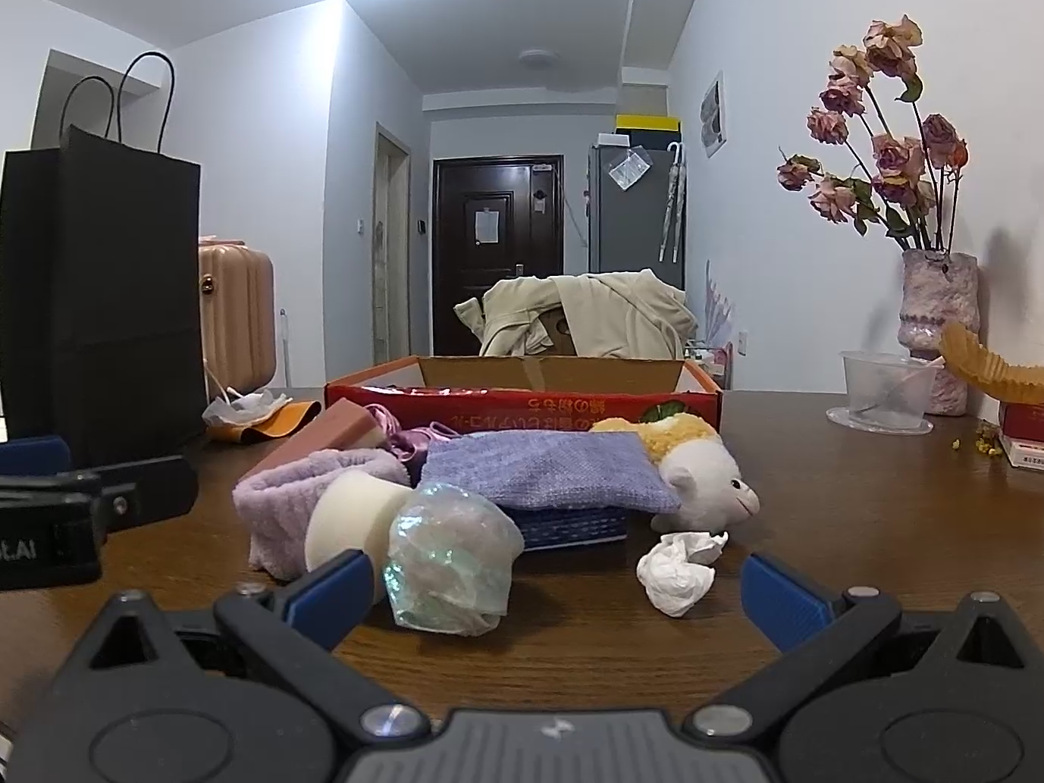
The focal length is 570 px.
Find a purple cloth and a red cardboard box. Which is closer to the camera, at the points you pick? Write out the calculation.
Purple cloth: pixel (518, 469), depth ~ 29.1 cm
Red cardboard box: pixel (1019, 418), depth ~ 45.5 cm
Compare the depths: 29.1 < 45.5
Closer to the camera: purple cloth
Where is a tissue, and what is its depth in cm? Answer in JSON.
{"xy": [678, 575], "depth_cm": 24.8}
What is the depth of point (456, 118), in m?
4.433
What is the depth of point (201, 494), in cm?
37.8
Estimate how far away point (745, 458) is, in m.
0.494
